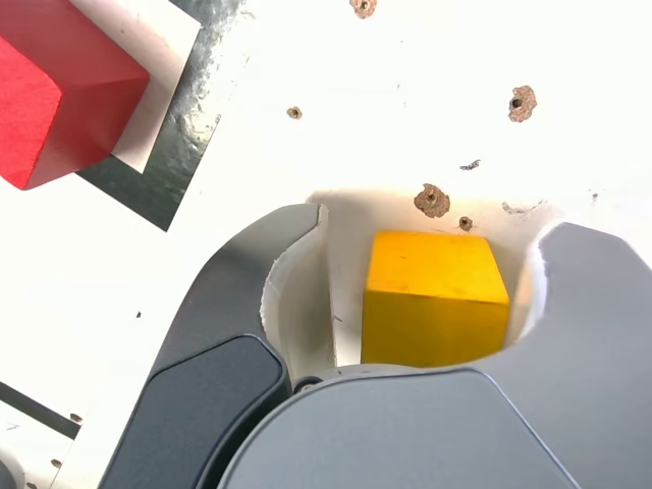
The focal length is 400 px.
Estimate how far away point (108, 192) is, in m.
0.163
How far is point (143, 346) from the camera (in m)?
0.203
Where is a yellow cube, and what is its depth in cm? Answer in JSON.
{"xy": [437, 295], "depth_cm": 10.7}
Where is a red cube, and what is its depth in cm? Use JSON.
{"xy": [56, 92], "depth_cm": 10.3}
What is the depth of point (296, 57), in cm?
12.6
